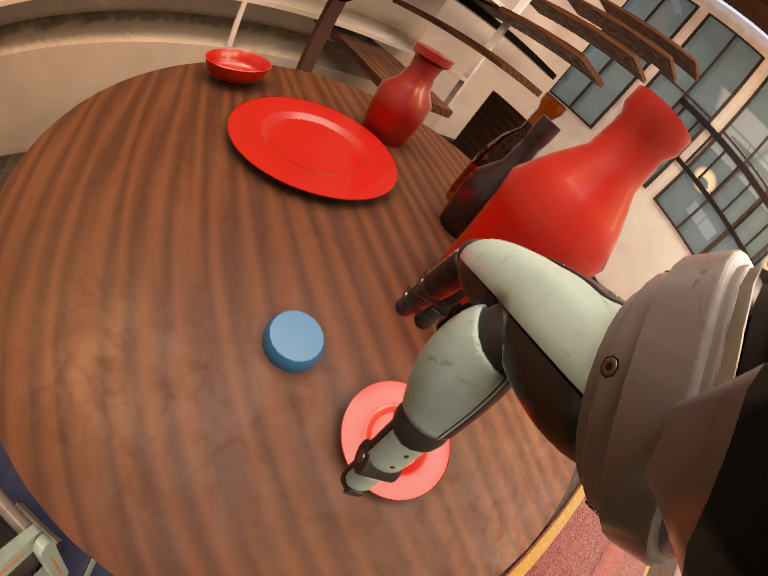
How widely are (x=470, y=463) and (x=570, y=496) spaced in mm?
1725

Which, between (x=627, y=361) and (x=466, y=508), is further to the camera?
(x=466, y=508)

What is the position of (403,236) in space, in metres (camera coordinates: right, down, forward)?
(0.034, -0.090, 0.556)

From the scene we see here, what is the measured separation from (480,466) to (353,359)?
0.22 meters

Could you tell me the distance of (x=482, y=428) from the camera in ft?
1.32

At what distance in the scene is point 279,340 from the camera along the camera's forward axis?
316 millimetres

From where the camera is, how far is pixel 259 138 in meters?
0.50

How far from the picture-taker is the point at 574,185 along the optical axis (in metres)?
0.31

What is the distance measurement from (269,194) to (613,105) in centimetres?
424.2

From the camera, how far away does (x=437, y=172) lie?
0.79 m

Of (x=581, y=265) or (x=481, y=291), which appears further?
(x=581, y=265)

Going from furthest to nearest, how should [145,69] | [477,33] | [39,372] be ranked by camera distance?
[477,33] → [145,69] → [39,372]

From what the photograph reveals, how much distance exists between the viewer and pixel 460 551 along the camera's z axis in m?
0.28

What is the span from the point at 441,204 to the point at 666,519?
723mm

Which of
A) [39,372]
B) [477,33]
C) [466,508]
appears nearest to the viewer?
[39,372]

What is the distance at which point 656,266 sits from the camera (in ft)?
8.74

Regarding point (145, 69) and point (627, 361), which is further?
point (145, 69)

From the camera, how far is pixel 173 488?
20.0cm

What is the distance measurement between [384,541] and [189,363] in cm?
26.8

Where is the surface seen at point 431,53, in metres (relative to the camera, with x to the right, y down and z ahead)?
(0.103, -0.507, 0.564)

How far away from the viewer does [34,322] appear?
189 mm

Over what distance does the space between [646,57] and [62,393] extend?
3362 mm

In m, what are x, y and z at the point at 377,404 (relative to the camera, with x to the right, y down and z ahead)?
(-0.007, 0.129, 0.340)
